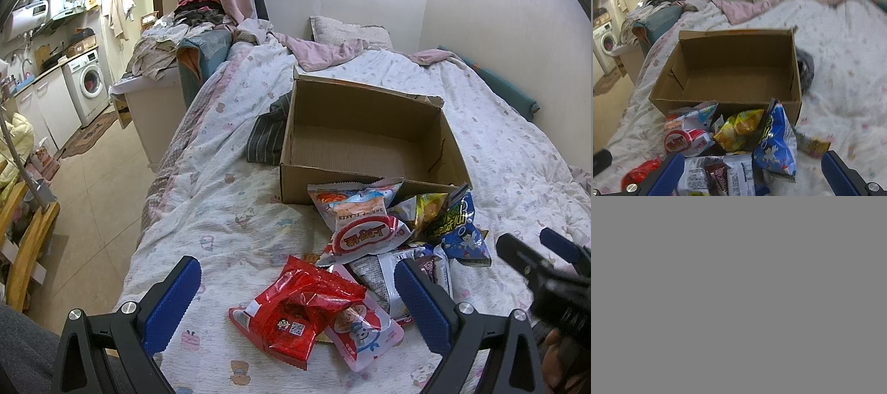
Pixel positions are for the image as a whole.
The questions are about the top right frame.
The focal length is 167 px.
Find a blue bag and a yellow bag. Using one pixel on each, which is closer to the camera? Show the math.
Blue bag: pixel (776, 141), depth ≈ 20.5 cm
Yellow bag: pixel (739, 129), depth ≈ 25.3 cm
Compare the depths: 20.5 < 25.3
Answer: blue bag
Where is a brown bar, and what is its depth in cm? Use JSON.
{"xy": [719, 178], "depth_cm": 20.0}
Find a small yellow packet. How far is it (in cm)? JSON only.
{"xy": [815, 147], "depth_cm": 25.4}
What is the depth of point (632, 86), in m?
1.518
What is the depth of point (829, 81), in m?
0.401
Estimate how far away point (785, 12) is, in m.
0.832
